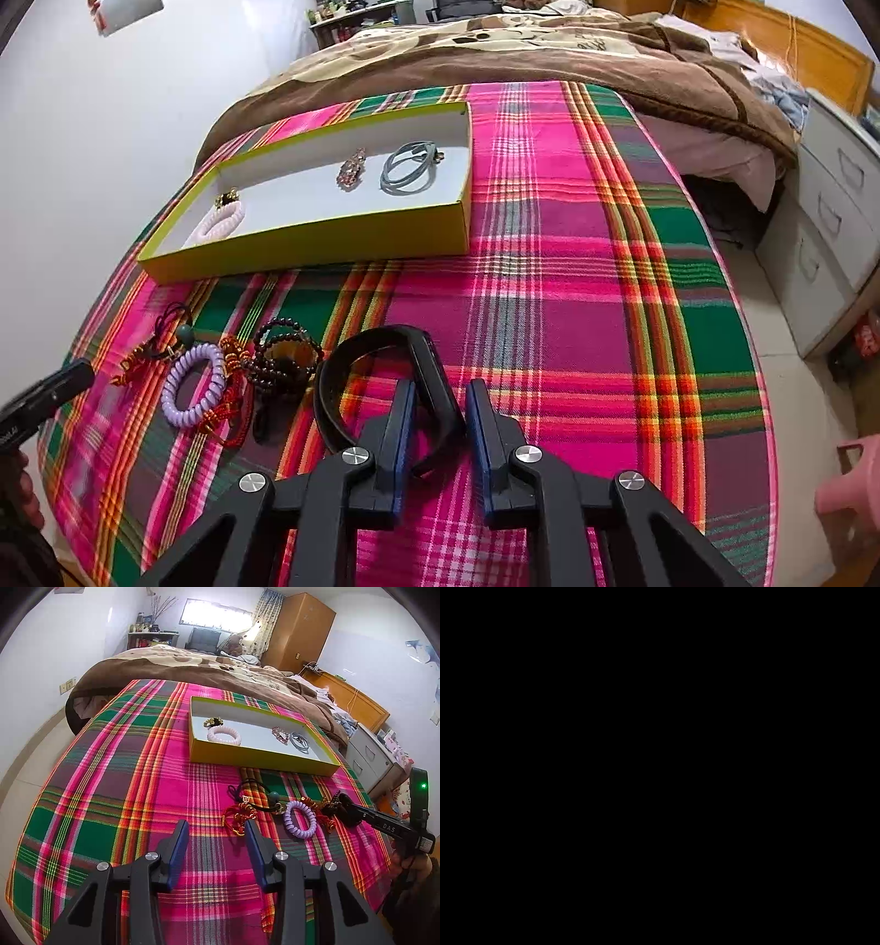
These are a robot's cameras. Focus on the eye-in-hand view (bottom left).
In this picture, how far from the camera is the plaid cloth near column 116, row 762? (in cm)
roughly 17.5 centimetres

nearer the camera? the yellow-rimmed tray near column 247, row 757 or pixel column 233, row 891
pixel column 233, row 891

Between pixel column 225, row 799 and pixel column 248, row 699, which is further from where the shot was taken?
pixel column 248, row 699

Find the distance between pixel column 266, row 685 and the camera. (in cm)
roughly 103.4 centimetres

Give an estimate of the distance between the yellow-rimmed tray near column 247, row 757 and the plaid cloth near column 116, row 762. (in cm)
roughly 16.5 centimetres

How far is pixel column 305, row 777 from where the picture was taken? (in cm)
roughly 25.9 centimetres

